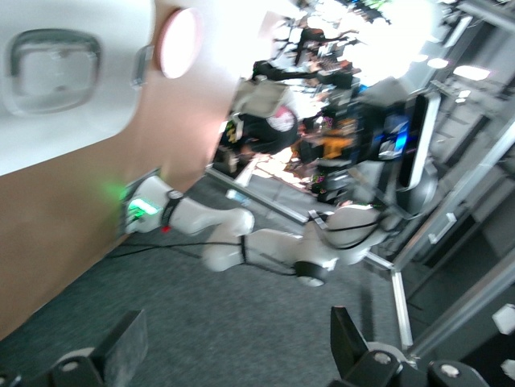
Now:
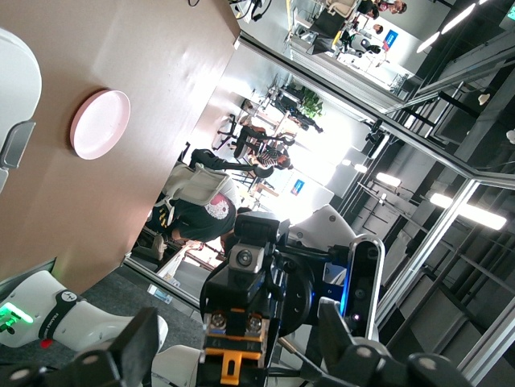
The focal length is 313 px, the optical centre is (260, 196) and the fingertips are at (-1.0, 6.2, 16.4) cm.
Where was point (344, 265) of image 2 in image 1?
[402, 114]
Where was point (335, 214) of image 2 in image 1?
[397, 79]
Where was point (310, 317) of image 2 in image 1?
[373, 155]
